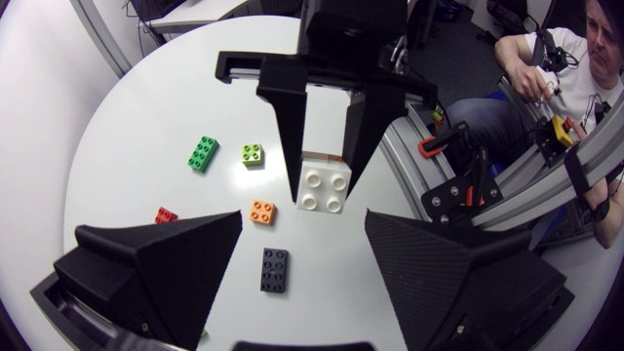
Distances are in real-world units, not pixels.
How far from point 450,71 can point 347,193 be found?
1910 mm

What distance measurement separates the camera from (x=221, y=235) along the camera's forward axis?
0.086m

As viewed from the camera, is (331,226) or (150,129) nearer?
(331,226)

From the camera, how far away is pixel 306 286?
10.80 inches

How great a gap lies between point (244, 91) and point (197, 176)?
0.688 feet

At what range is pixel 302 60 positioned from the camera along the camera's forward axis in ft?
0.415

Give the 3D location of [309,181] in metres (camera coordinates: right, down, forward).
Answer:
(0.005, 0.014, 0.135)

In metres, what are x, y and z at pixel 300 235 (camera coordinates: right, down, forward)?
(-0.001, 0.112, 0.310)

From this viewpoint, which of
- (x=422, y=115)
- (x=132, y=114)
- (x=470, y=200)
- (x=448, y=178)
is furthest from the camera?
(x=422, y=115)

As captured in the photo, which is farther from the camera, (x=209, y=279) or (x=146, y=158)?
(x=146, y=158)

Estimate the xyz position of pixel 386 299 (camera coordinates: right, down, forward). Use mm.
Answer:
(121, 201, 252)

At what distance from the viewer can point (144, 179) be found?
1.237 ft

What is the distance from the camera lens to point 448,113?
0.597 meters

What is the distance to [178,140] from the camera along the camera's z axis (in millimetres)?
412

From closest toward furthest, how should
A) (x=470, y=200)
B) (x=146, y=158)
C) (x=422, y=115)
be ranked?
(x=470, y=200)
(x=146, y=158)
(x=422, y=115)

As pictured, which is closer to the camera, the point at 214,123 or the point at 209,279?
the point at 209,279

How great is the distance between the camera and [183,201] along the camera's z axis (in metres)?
0.349

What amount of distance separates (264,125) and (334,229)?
8.85 inches

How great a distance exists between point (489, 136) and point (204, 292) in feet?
2.592

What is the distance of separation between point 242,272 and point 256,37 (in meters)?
0.584

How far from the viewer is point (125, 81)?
1.874ft

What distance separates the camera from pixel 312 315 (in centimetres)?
25.3

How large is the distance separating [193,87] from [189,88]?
0.012 metres
